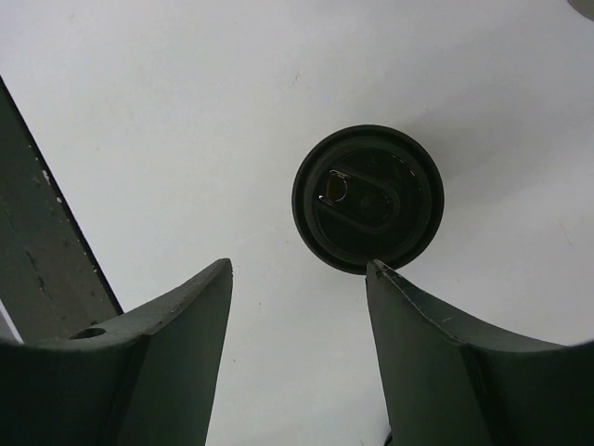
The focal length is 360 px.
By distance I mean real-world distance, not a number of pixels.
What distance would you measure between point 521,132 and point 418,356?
260 mm

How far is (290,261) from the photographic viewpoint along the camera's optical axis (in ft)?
1.060

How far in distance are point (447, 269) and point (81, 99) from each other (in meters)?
0.364

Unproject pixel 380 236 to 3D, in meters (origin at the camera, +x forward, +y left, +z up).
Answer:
(0.206, -0.045, -0.006)

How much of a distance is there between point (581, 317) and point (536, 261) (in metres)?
0.058

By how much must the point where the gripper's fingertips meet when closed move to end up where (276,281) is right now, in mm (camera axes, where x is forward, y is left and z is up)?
(179, 21, -33)

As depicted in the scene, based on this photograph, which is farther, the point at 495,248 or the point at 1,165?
the point at 1,165

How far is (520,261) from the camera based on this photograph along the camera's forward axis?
29.0cm

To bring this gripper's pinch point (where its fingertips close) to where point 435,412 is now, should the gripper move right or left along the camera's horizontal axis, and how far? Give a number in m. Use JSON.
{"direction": "right", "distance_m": 0.029}

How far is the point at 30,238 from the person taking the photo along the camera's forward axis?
0.365m

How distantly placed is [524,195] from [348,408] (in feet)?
0.783

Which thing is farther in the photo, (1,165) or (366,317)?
(1,165)

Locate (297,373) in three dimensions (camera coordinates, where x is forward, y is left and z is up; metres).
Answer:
(0.337, 0.004, -0.137)

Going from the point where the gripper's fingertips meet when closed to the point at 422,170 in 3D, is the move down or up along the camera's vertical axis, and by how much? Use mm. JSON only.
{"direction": "up", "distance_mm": 47}

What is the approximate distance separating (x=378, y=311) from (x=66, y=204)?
1.145 feet

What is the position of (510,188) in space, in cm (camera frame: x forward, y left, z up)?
(28.3, -16.5, 2.9)

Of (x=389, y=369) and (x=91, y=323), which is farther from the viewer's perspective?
(x=91, y=323)

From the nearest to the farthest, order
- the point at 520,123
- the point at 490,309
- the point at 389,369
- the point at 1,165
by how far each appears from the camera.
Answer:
the point at 389,369 < the point at 520,123 < the point at 490,309 < the point at 1,165

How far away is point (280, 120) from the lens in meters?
0.307

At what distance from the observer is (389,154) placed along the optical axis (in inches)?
7.84

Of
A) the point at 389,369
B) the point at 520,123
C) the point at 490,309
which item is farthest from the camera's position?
the point at 490,309

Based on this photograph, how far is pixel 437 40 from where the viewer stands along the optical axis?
0.277 metres

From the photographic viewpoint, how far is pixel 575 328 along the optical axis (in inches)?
11.40

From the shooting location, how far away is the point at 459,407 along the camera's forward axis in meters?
0.064

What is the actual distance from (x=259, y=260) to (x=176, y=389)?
9.61 inches

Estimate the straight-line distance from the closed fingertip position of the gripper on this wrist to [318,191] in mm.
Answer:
68

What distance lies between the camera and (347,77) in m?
0.293
